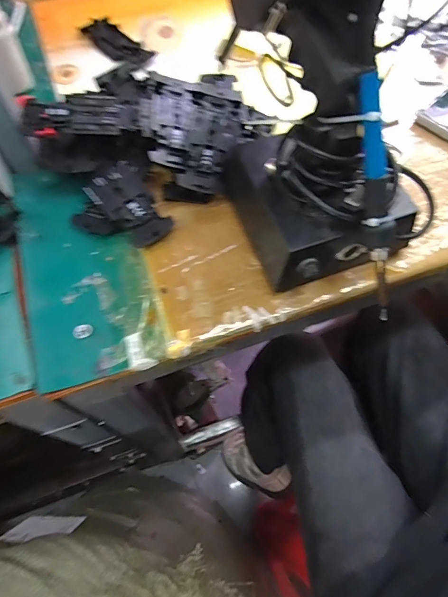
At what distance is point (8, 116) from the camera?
338 millimetres

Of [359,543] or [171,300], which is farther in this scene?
[359,543]

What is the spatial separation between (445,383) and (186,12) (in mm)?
654

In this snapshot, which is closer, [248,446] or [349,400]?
[349,400]

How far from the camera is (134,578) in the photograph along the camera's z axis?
0.423 metres

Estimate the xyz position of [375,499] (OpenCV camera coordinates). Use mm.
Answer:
(179, 237, 437)

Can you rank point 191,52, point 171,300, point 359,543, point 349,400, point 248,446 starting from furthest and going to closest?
point 248,446 > point 349,400 > point 191,52 > point 359,543 > point 171,300

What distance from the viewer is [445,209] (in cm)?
39.1

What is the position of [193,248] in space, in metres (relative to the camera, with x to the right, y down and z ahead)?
(-0.029, -0.046, 0.345)

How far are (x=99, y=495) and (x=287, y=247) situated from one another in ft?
2.090

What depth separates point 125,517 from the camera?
23.86 inches

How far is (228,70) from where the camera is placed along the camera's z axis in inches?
16.82

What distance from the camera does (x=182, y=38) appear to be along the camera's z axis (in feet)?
1.636

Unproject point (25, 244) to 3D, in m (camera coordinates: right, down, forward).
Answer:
(-0.185, -0.050, 0.344)

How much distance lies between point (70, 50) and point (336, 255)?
0.455 metres

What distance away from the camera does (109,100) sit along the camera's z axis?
0.371m

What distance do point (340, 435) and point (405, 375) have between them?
0.169m

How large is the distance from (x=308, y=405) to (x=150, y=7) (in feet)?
2.018

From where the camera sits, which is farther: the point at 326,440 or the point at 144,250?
the point at 326,440

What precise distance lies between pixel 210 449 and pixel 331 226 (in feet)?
2.737

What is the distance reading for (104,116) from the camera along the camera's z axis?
0.365 metres

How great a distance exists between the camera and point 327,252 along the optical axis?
1.005 feet

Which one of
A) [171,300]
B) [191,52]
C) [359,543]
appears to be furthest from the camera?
[191,52]
